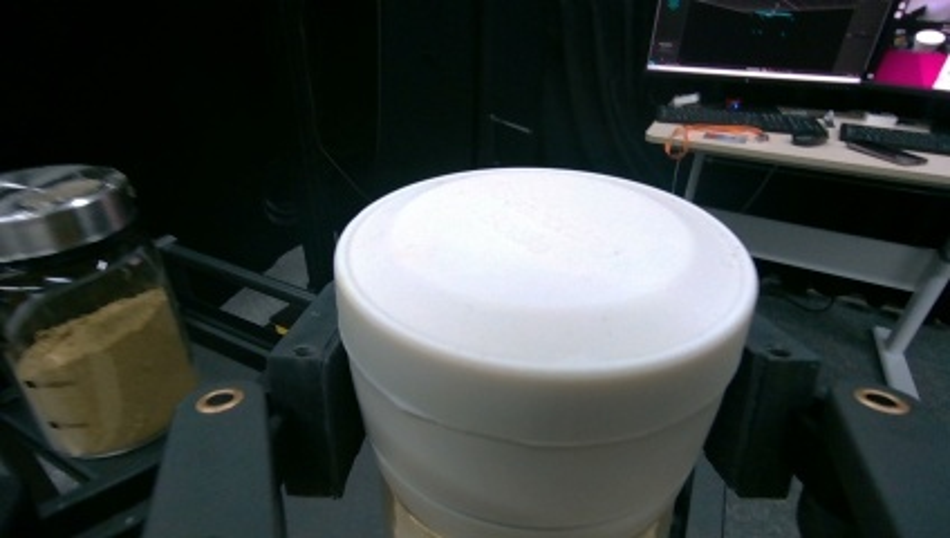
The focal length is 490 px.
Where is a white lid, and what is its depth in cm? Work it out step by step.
Location: (543, 292)
Opposite edges: (348, 353), (740, 353)
Size in pixels = 740 - 348 = 392 px
True size ≈ 5.1 cm
Depth = focal length × true size / size in pixels = 490 × 5.1 / 392 = 6.4 cm
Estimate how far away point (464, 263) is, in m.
0.067
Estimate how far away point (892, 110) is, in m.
1.493
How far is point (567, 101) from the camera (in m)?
2.060
